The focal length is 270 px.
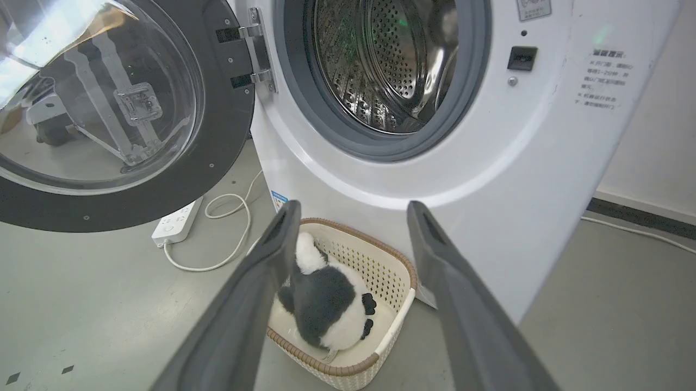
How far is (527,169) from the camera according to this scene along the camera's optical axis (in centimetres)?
28.2

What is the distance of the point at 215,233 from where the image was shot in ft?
2.69

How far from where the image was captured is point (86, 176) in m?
0.40

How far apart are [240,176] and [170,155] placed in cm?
64.1

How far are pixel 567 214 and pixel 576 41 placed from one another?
17.0 centimetres

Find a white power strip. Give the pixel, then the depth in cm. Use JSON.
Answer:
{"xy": [176, 225], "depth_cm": 82.7}

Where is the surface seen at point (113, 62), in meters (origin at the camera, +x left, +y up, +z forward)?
(0.321, 0.180, 0.361)

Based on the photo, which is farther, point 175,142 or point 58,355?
point 58,355

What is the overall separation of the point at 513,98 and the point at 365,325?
424 mm

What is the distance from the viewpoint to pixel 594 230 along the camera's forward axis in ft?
2.20

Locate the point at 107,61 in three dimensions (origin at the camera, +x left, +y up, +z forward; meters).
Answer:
(0.326, 0.181, 0.356)

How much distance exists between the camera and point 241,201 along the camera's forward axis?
0.94 metres

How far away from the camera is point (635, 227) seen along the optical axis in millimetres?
652

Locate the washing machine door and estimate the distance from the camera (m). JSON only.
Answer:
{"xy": [163, 184], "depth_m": 0.462}

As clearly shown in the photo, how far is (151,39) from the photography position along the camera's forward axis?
37.0 cm

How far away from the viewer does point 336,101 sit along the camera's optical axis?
1.707 ft

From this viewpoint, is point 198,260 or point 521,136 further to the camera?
point 198,260
